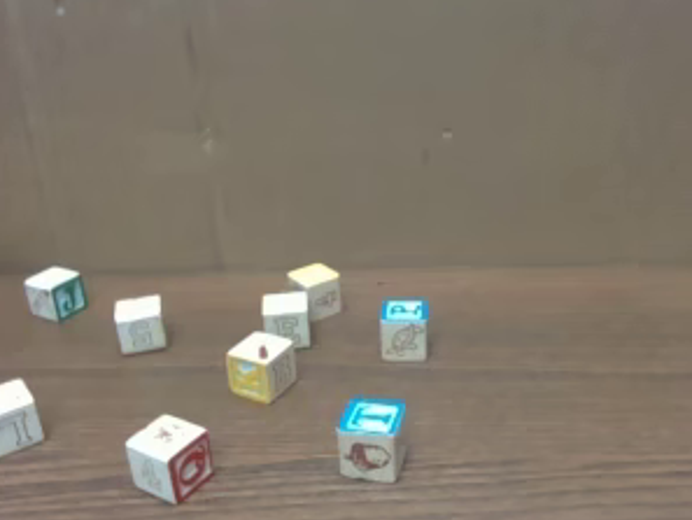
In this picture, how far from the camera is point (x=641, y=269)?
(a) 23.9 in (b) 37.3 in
a
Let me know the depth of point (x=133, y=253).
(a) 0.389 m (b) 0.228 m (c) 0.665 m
c
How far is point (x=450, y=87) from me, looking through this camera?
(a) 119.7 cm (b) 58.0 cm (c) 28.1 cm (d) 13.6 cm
b
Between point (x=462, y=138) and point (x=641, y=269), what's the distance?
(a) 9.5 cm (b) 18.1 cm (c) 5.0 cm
b
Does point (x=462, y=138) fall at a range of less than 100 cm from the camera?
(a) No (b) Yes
b
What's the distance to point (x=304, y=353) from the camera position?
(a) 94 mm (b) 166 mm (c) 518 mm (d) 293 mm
c
